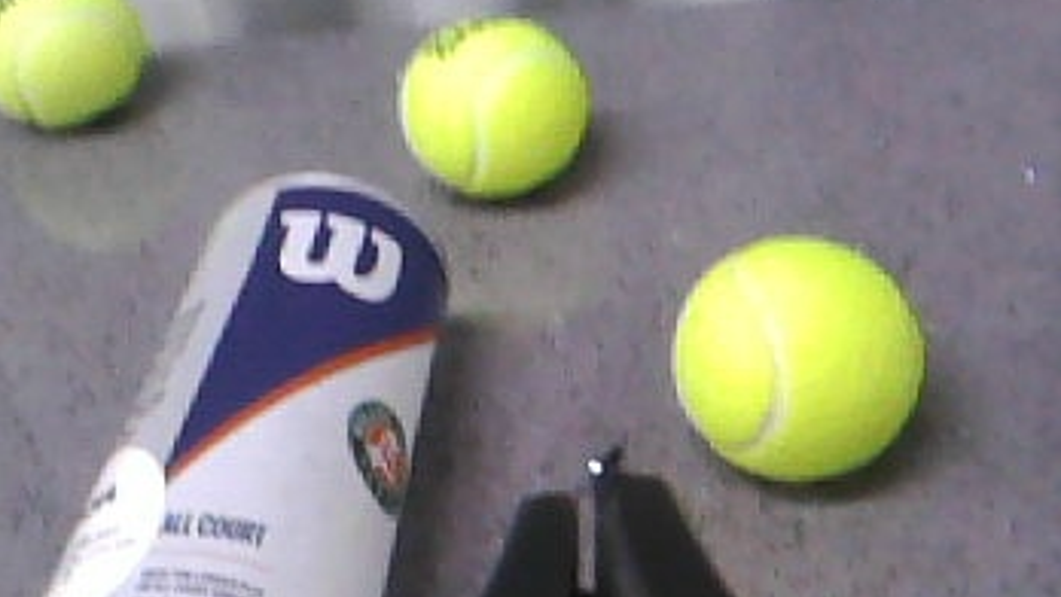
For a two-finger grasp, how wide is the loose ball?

I'd put it at 2.6 inches.

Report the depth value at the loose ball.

Depth: 15.0 inches.

